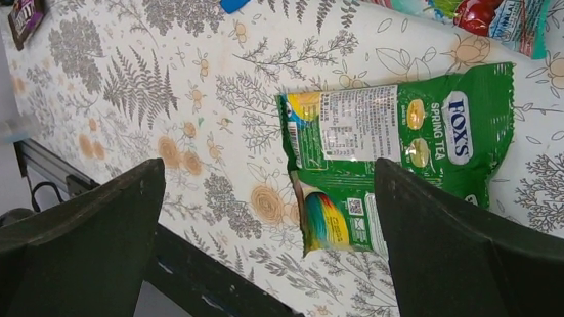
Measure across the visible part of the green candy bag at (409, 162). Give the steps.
Actual span ~ 15.2 cm
Edges: (291, 179), (507, 148)
Span in pixels = sqrt((507 - 291)**2 + (179 - 148)**2) = 218 px
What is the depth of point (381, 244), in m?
0.273
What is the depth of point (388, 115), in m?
0.256
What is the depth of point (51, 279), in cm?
7.3
